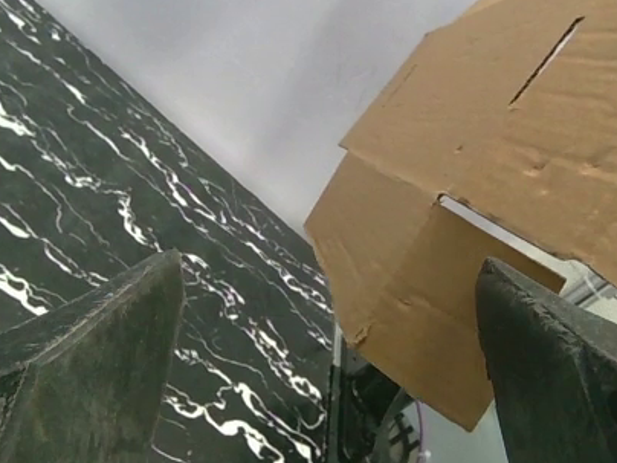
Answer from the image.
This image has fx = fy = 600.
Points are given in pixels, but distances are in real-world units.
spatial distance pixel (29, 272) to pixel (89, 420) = 39.9 cm
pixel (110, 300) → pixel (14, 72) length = 58.3 cm
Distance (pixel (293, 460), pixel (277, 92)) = 47.2 cm
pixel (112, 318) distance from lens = 10.6 cm
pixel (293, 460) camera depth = 53.8 cm
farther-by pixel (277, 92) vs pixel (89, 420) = 70.7 cm
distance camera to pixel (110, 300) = 11.0 cm
